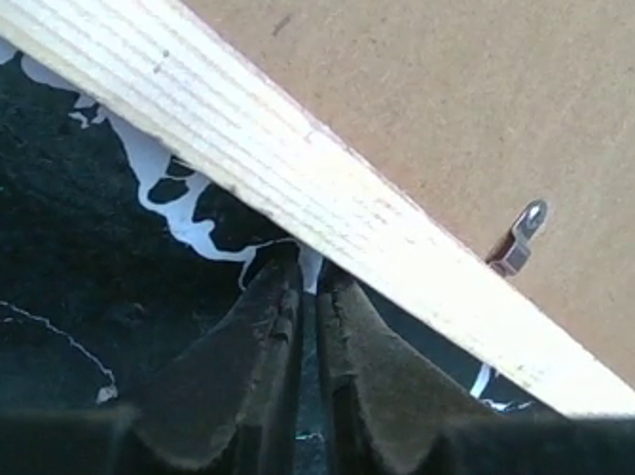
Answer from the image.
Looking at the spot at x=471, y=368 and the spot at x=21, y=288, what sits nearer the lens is the spot at x=21, y=288.
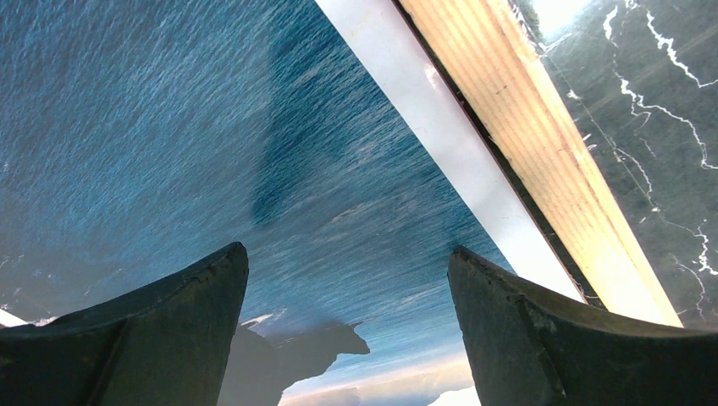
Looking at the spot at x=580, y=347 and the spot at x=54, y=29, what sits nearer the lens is the spot at x=580, y=347.
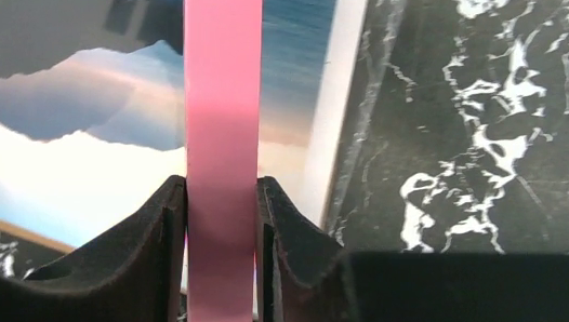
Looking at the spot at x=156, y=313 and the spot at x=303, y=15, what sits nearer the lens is the spot at x=156, y=313.
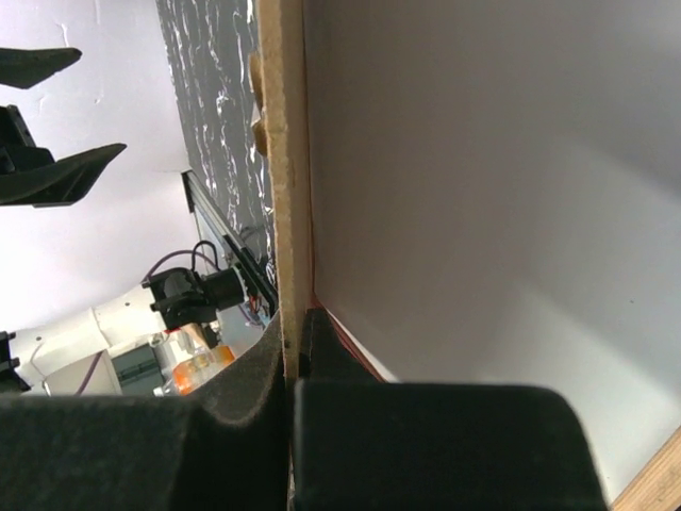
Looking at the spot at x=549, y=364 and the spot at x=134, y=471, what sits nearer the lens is the spot at x=134, y=471.
